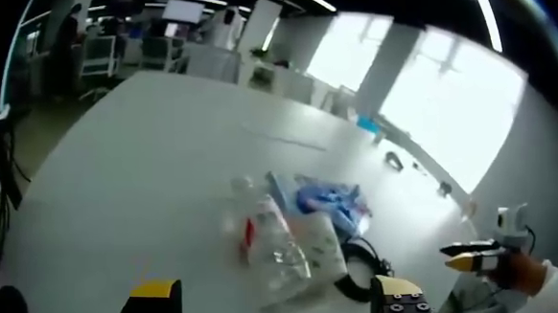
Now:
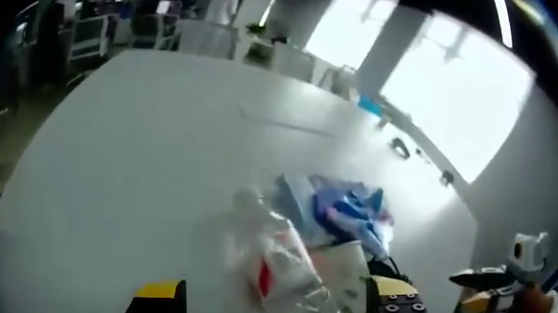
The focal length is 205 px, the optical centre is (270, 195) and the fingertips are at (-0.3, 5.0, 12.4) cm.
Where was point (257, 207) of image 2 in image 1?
[248, 189]
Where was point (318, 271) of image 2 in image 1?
[292, 233]
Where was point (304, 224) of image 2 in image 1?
[287, 209]
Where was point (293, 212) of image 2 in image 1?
[278, 199]
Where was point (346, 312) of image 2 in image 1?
[315, 266]
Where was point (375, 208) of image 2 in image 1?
[352, 200]
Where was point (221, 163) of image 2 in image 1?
[224, 164]
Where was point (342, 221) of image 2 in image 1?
[320, 207]
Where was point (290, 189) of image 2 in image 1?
[276, 182]
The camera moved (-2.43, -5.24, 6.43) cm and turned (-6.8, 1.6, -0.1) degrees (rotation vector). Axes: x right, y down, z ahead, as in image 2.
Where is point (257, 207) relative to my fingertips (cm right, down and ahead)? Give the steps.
Match in image 1: (248, 189)
Lens distortion: small
With the camera's turn undone = (248, 189) rotated by (6.8, -1.6, 0.1) degrees = (242, 164)
Disparity in y = 164 − 207 = -43 px
Pixels from centre = 164 − 195 = -31 px
Depth = (focal length × move down − pixels from centre × move ahead) ÷ disparity = (205 × (-5.24) − (-31) × 6.43) ÷ (-43) = (-1074.2 − (-199.33)) ÷ (-43) = -874.87 ÷ (-43) = 20.3 cm
Right of the camera = (x − centre x) × depth ÷ focal length = (257 − 270) × 20.3 ÷ 205 = -1.3 cm
Down from the camera = (y − centre y) × depth ÷ focal length = (207 − 195) × 20.3 ÷ 205 = 1.2 cm
From the fingertips = (right, down, depth) − fingertips = (-1.3, 1.2, 20.3) − (-0.3, 5.0, 12.4) = (-1.0, -3.8, 7.9) cm
Would closing now pinch that exact spot? no
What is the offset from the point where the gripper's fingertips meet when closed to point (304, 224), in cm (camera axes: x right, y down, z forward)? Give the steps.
Match in image 1: (287, 209)
Lens distortion: small
With the camera's turn undone = (287, 209) rotated by (6.8, -1.6, 0.1) degrees = (281, 185)
Disparity in y = 185 − 224 = -39 px
Pixels from centre = 185 − 195 = -10 px
Depth = (focal length × move down − pixels from centre × move ahead) ÷ disparity = (205 × (-5.24) − (-10) × 6.43) ÷ (-39) = (-1074.2 − (-64.3)) ÷ (-39) = -1009.9 ÷ (-39) = 25.9 cm
Right of the camera = (x − centre x) × depth ÷ focal length = (304 − 270) × 25.9 ÷ 205 = 4.3 cm
Down from the camera = (y − centre y) × depth ÷ focal length = (224 − 195) × 25.9 ÷ 205 = 3.7 cm
From the fingertips = (right, down, depth) − fingertips = (4.3, 3.7, 25.9) − (-0.3, 5.0, 12.4) = (4.6, -1.3, 13.5) cm
Would closing now pinch that exact spot? no
